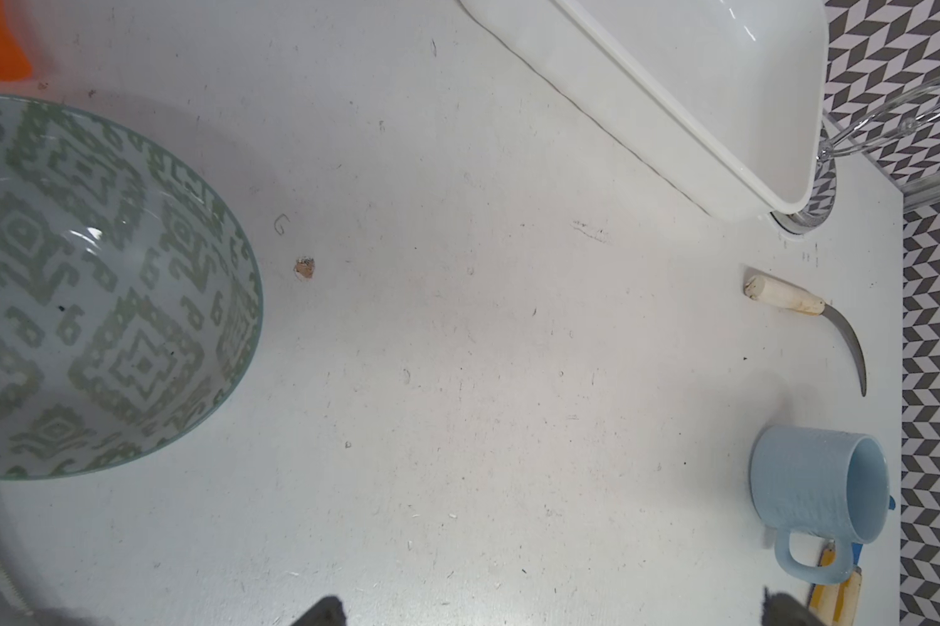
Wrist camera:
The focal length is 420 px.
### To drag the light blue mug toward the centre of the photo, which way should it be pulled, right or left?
left

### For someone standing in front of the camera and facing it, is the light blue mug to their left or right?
left

